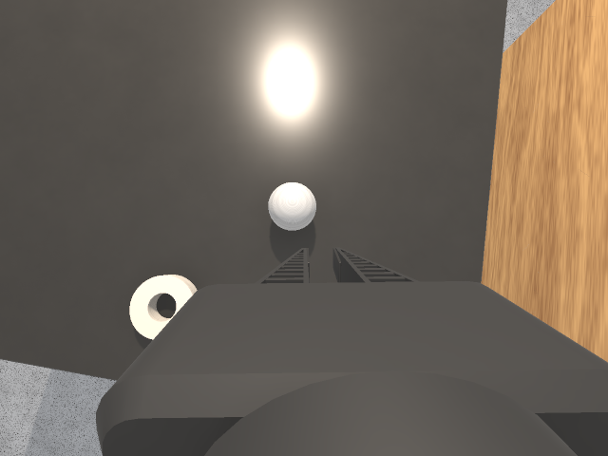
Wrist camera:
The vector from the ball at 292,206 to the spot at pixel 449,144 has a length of 25 cm.
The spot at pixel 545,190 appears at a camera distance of 55 cm.
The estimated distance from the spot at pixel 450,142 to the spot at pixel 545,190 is 37 cm.
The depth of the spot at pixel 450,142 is 36 cm.
